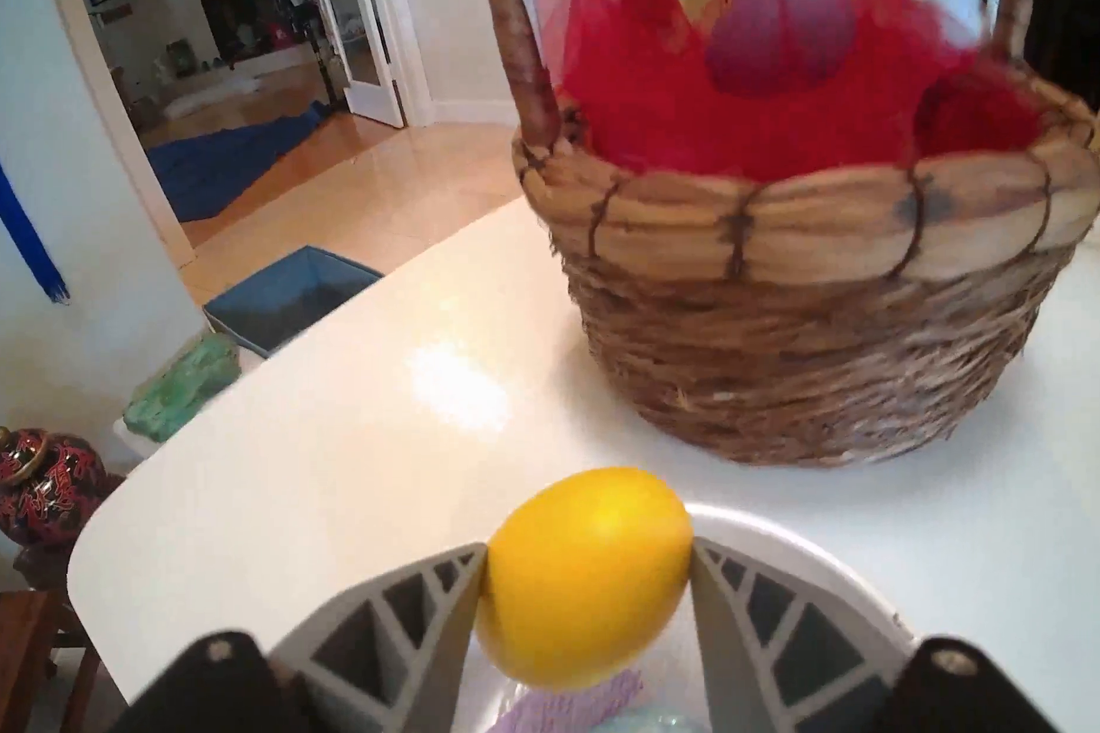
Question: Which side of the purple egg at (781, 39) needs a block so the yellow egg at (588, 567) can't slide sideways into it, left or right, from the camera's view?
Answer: Left

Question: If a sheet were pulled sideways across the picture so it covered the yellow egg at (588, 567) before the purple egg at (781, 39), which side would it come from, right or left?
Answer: Left

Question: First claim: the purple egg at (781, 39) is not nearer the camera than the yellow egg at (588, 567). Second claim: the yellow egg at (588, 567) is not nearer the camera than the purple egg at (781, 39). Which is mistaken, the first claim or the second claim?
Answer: The second claim

